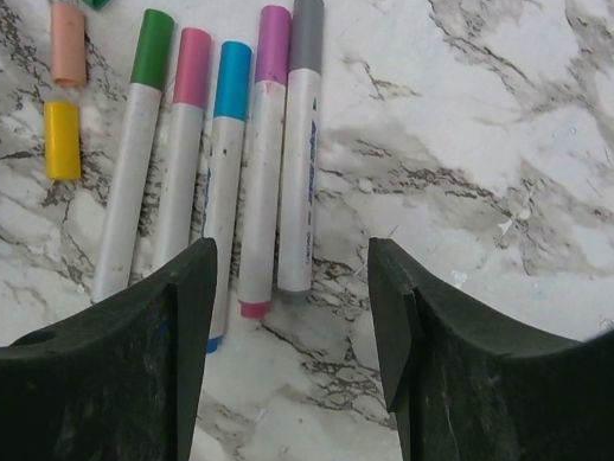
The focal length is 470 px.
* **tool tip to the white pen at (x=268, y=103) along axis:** 5.9 cm.
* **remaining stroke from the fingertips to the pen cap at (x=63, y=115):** 5.9 cm.
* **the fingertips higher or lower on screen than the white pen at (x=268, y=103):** Lower.
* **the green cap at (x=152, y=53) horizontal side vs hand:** Left.
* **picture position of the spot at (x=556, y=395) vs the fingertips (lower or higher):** Lower.
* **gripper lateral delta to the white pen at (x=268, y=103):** Left 1.0 cm.
